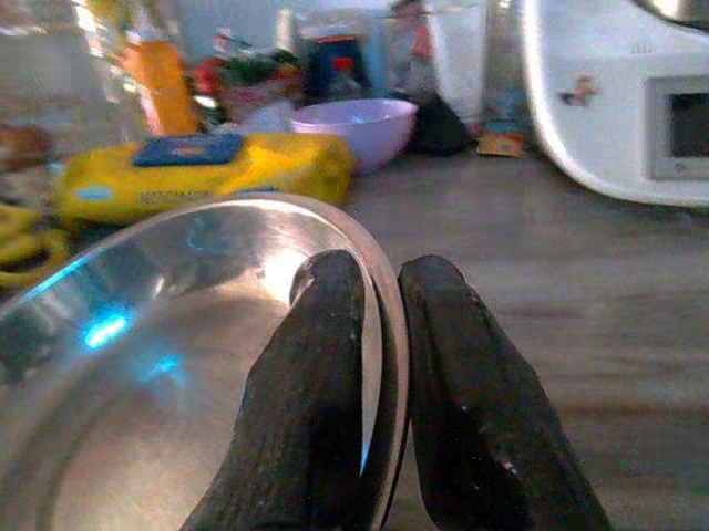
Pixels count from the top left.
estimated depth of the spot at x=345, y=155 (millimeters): 386
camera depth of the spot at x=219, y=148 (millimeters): 382
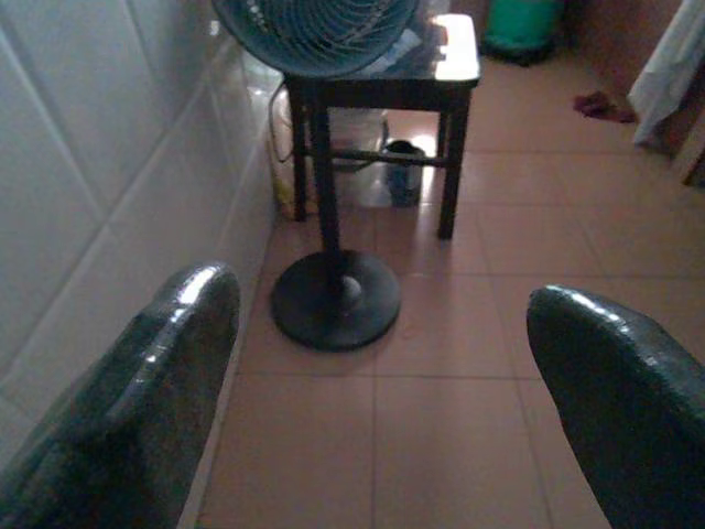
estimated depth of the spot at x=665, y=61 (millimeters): 1230
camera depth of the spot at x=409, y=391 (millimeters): 859
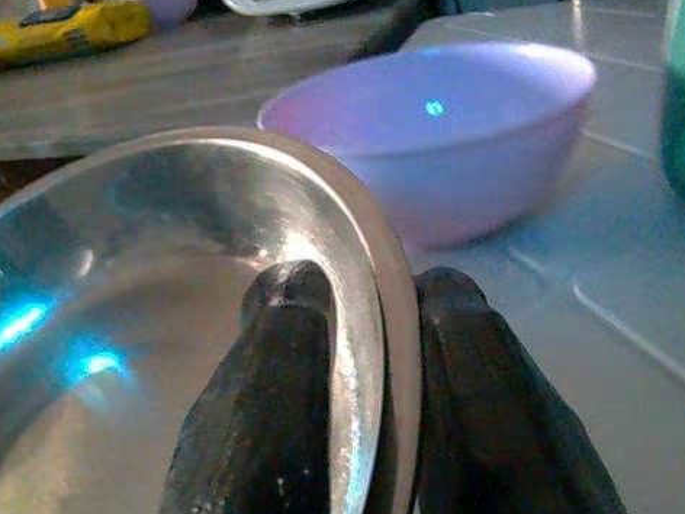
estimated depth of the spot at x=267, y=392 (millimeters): 65
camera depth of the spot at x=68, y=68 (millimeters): 803
